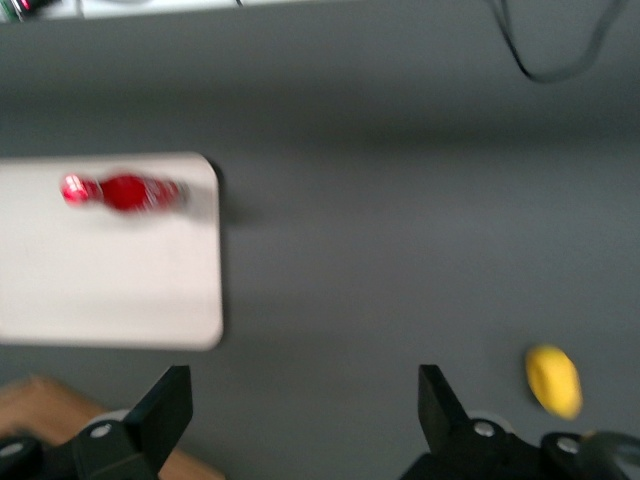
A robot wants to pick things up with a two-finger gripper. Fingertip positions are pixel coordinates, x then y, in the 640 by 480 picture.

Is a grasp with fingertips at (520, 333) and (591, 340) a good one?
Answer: No

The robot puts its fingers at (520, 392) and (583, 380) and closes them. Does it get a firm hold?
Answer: Yes

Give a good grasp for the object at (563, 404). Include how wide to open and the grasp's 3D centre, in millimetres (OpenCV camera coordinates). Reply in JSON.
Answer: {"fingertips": [[519, 382], [582, 376]], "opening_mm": 80, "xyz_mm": [293, 180, 495]}

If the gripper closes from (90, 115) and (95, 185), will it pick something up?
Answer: No

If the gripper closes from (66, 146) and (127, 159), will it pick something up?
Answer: No

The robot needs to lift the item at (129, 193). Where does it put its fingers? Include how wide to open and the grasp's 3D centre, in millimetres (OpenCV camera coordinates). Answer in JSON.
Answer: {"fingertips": [[95, 157], [102, 226]], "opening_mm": 72, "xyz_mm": [-239, -51, 404]}

